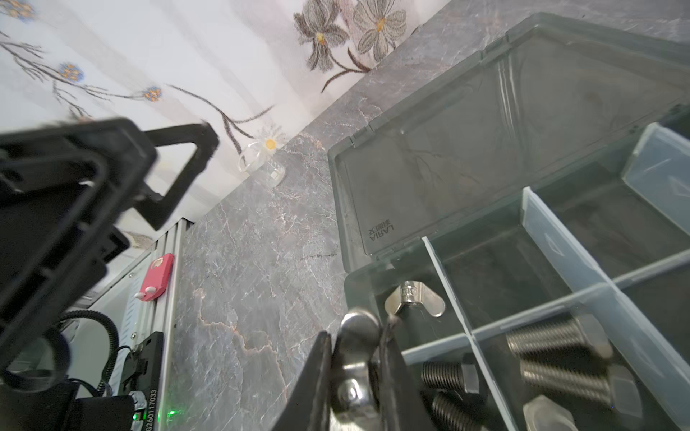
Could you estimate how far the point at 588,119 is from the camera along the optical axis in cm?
20.9

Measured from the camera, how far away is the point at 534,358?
15.0 cm

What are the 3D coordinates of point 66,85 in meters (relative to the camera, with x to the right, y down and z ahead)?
(-0.399, -0.161, 0.339)

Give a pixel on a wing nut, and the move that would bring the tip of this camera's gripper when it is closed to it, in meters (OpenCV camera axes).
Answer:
(348, 388), offset (-0.001, -0.002, -0.024)

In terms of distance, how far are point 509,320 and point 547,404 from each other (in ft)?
0.157

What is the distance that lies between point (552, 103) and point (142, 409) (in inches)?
21.77

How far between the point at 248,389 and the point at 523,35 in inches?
18.93

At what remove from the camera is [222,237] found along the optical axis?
0.410m

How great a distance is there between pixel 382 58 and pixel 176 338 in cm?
53.2

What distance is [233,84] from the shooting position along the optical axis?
396mm

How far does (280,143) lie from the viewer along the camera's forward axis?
1.558 feet

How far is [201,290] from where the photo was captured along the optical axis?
37.1 cm

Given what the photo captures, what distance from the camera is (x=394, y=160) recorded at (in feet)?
0.981

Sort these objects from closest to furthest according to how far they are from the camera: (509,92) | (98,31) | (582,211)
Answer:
(582,211) < (509,92) < (98,31)

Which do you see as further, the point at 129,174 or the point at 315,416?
the point at 129,174

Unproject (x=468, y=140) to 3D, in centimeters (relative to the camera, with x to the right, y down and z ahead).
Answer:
(12.6, -6.8, 26.0)

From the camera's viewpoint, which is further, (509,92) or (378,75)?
(378,75)

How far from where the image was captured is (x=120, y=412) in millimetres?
284
